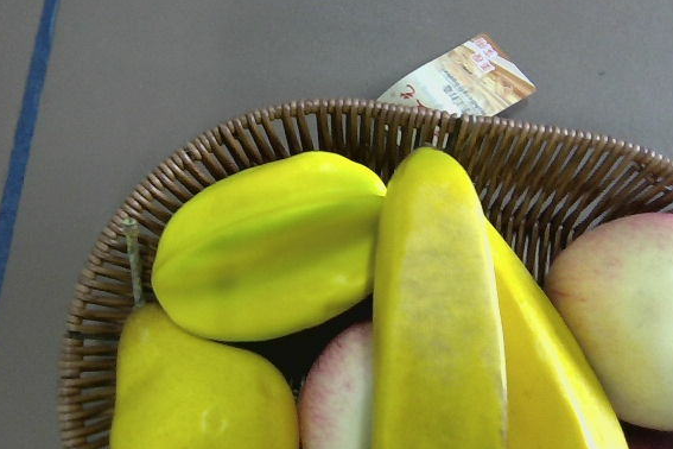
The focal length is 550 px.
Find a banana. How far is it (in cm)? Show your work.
Location: (438, 417)
Endpoints: (373, 317), (499, 317)
Size in pixels = 499 - 373 = 126 px
Physical size ≈ 3.8 cm
Depth = focal length * physical size / size in pixels = 550 * 3.8 / 126 = 16.6 cm
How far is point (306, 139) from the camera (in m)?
0.247
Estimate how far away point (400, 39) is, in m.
0.289
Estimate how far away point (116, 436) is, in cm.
19.6
